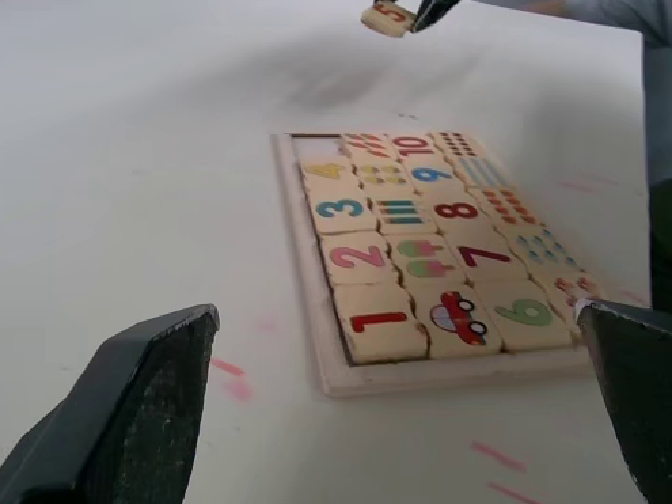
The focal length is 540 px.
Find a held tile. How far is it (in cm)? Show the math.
Position in the image: (388, 18)
Endpoints: (367, 8), (409, 30)
Size in pixels = √((409 − 367)² + (30 − 8)²) = 47 px
Real size ≈ 3.0 cm
Depth = focal length × real size ÷ size in pixels = 540 × 3.0 ÷ 47 = 34.5 cm
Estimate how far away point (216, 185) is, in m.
0.265
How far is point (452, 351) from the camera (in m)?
0.182
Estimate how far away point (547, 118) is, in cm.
38.7
